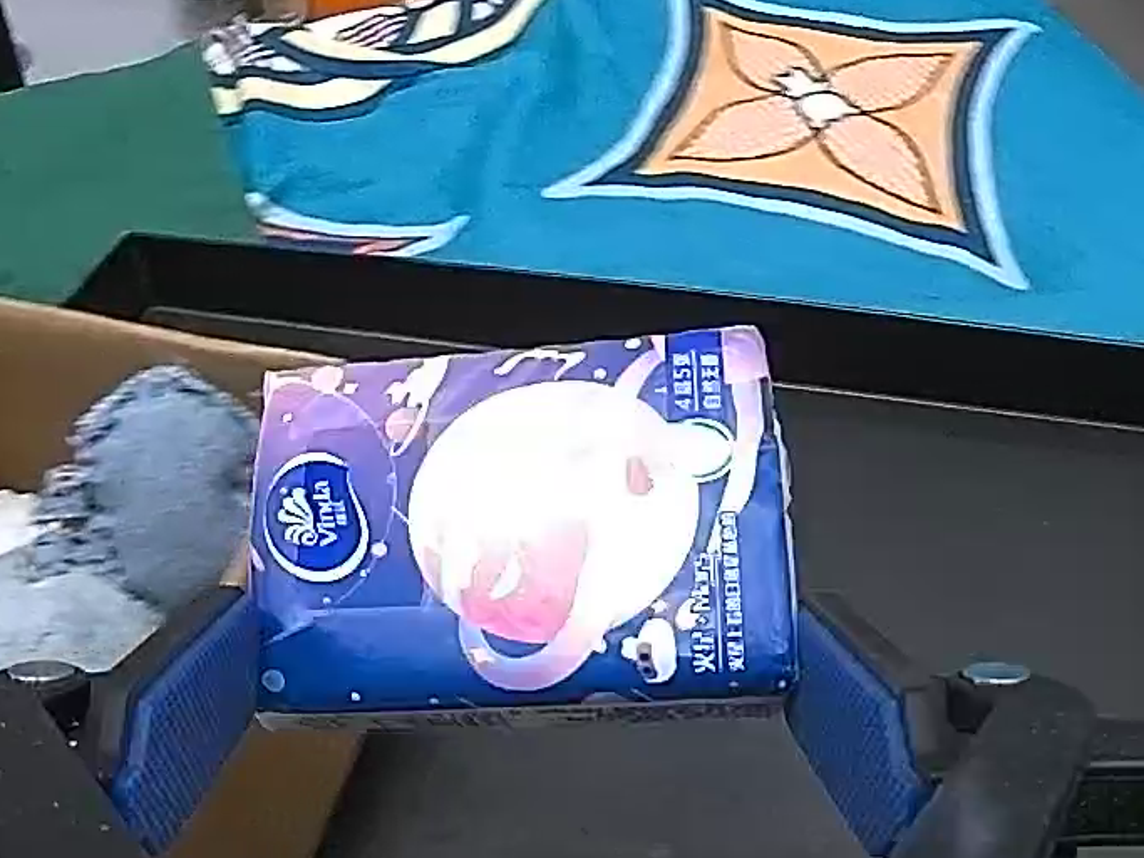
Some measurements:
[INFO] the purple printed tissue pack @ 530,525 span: 2.3 inches
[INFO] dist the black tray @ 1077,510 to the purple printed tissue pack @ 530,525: 10.9 inches
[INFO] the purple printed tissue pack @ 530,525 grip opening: 1.5 inches
